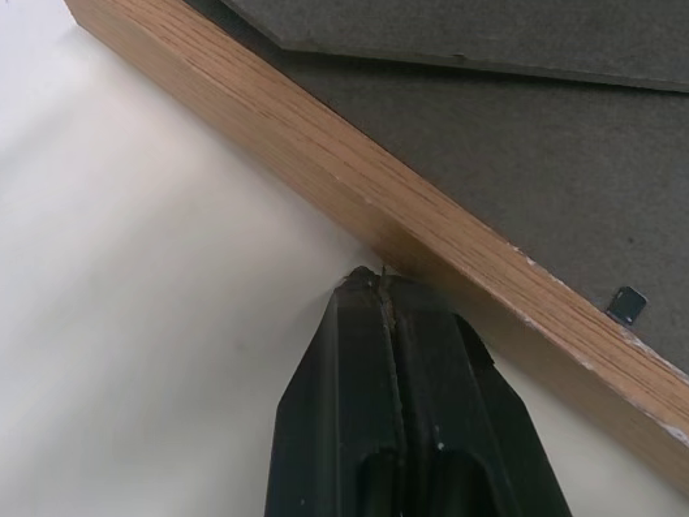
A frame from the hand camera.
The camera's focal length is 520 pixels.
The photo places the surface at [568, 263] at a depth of 4 inches.
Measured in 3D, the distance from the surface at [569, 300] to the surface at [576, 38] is 2 inches.
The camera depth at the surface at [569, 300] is 3 inches.
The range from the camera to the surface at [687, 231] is 4 inches.
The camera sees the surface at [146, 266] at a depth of 4 inches.
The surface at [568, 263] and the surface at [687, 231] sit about 1 inch from each other.
